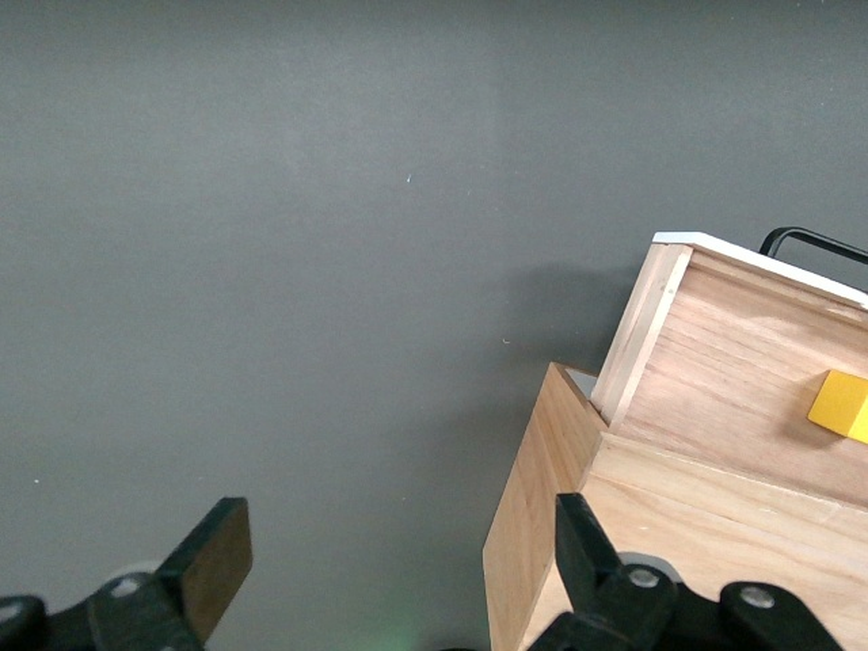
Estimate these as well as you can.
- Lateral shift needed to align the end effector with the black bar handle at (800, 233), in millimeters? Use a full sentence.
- Lining my fingers up with the black bar handle at (800, 233) takes a sideways move of 301 millimeters right.
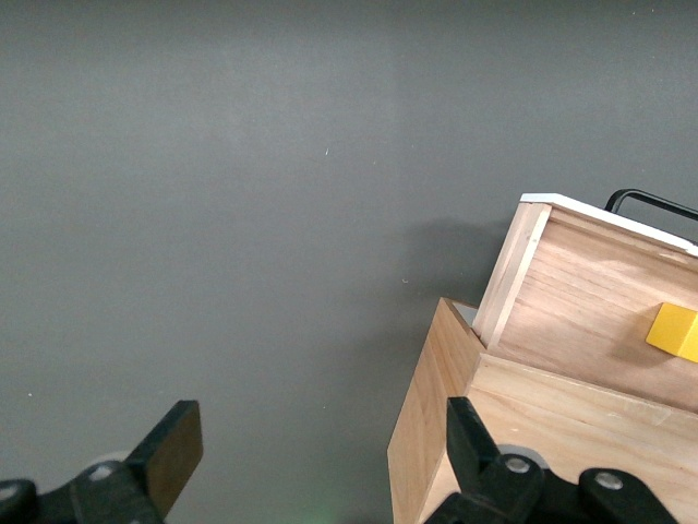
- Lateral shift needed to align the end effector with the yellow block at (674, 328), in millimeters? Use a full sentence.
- Lining my fingers up with the yellow block at (674, 328) takes a sideways move of 345 millimeters right.
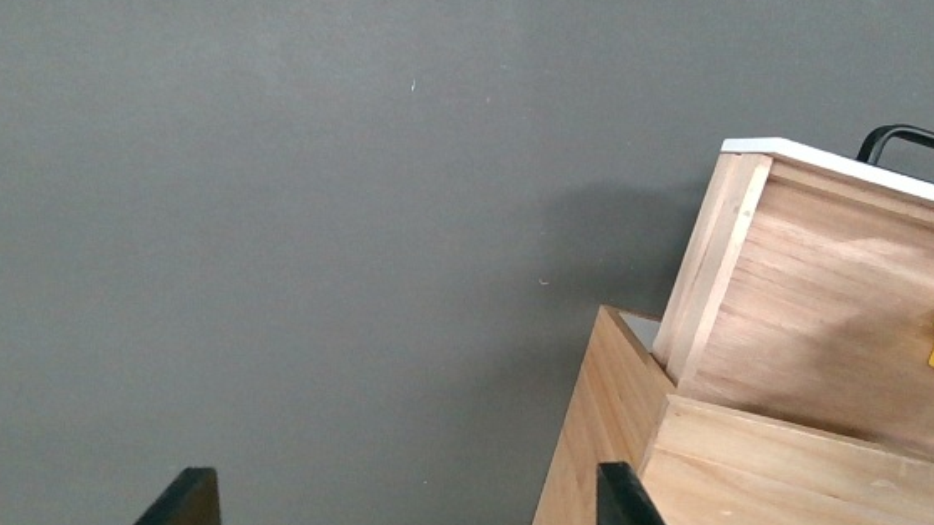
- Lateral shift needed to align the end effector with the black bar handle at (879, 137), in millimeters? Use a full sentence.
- Lining my fingers up with the black bar handle at (879, 137) takes a sideways move of 277 millimeters right.
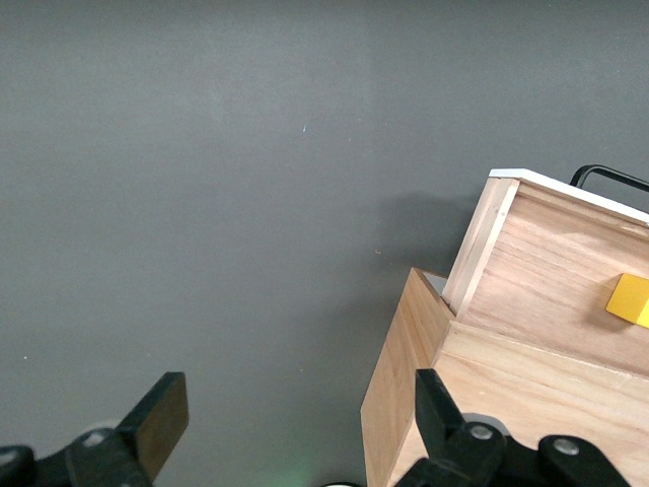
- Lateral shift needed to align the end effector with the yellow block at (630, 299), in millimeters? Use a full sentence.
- Lining my fingers up with the yellow block at (630, 299) takes a sideways move of 343 millimeters right.
